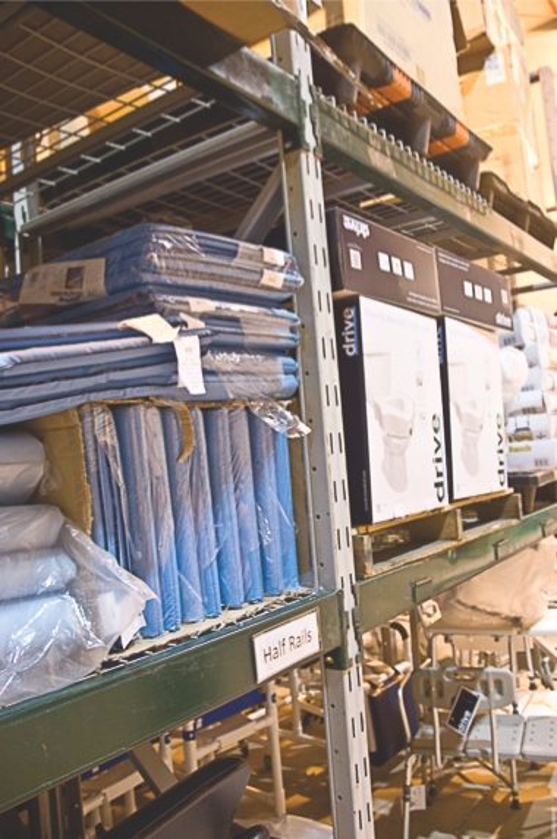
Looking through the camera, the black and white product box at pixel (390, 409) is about 2.71 m away.
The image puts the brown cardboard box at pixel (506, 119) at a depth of 3.97 m.
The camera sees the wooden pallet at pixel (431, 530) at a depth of 3.05 m.
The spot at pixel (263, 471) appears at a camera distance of 2.44 m.
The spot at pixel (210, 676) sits 2.17 m from the camera.
